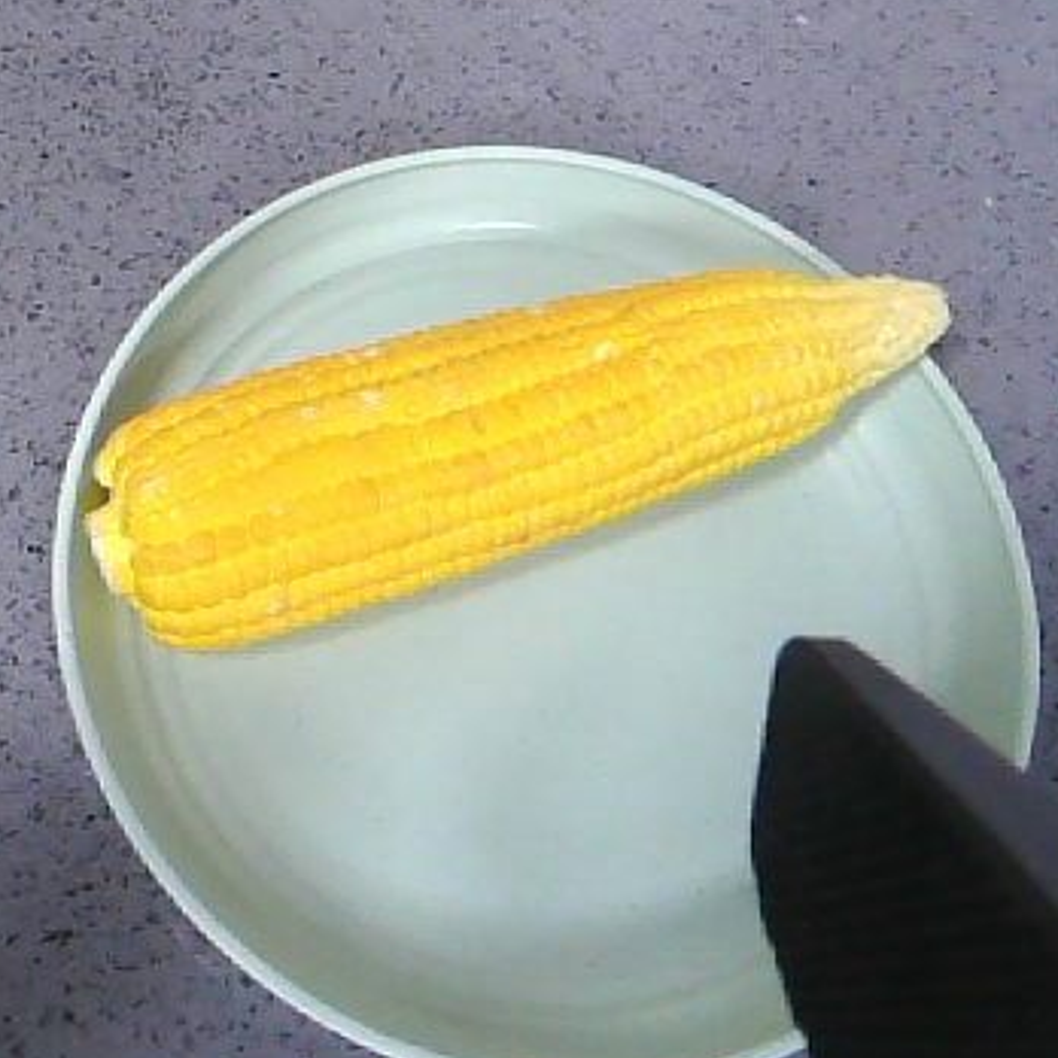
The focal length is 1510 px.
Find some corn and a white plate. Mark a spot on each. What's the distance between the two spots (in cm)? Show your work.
Corn: pixel (314, 490), depth ≈ 27.3 cm
White plate: pixel (448, 810), depth ≈ 28.8 cm
Difference in the image plane ≈ 6.7 cm
Depth difference = 28.8 − 27.3 = 1.5 cm
Distance = √(difference in the image plane² + depth difference²) = √(6.7² + 1.5²) = 6.9 cm
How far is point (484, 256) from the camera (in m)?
0.342
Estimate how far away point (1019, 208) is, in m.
0.377
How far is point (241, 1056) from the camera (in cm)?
27.1
